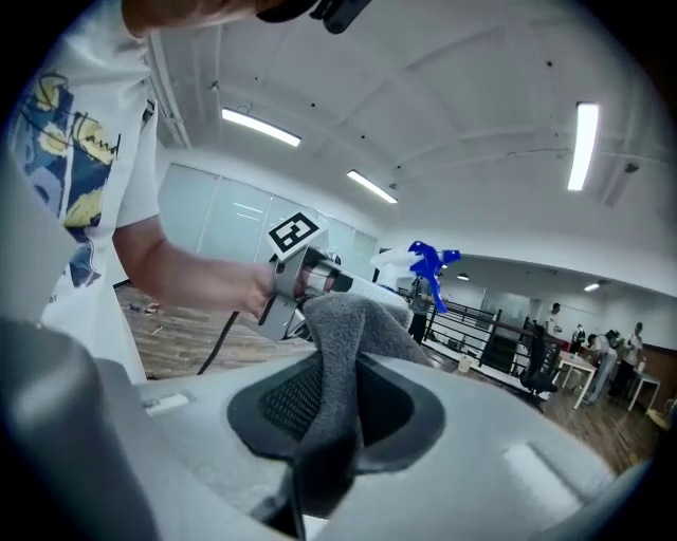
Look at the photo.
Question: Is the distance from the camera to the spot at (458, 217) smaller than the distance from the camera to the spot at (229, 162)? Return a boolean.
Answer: False

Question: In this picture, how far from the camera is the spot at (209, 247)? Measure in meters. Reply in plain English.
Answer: The distance from the camera to the spot at (209, 247) is 2.34 m.

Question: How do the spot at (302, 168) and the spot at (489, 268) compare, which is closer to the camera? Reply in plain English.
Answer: Between the spot at (302, 168) and the spot at (489, 268), the one that comes first in depth is the spot at (302, 168).

